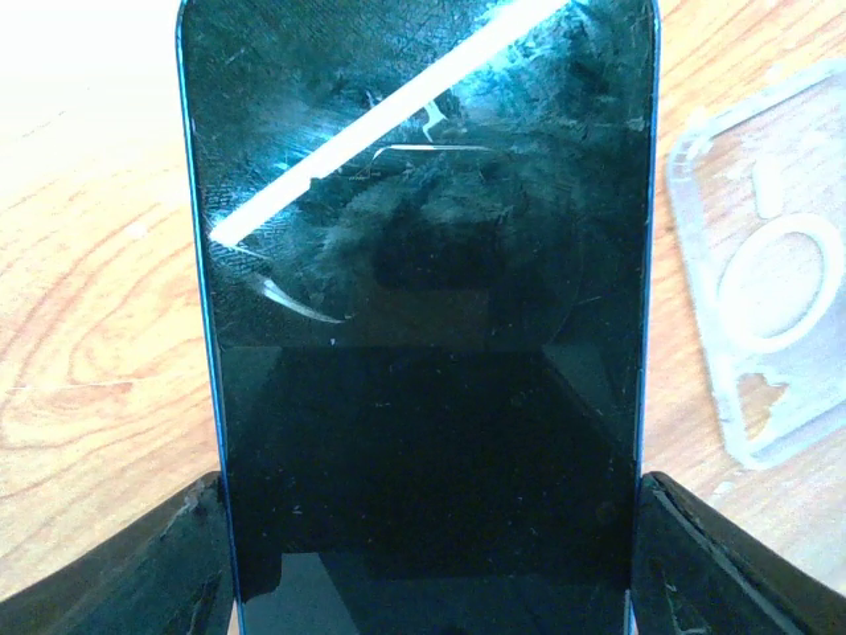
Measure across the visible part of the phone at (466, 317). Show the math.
Actual size ≈ 7.0 cm
Opposite edges: (205, 317), (645, 317)
Size in pixels = 645 - 205 = 440 px
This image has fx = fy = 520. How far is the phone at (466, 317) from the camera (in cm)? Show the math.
Distance = focal length × actual size / size in pixels = 520 × 7.0 / 440 = 8.3 cm
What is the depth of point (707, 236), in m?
0.187
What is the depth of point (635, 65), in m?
0.076
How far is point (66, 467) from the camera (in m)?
0.160
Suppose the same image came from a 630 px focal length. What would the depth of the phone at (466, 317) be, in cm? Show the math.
Distance = focal length × actual size / size in pixels = 630 × 7.0 / 440 = 10.0 cm
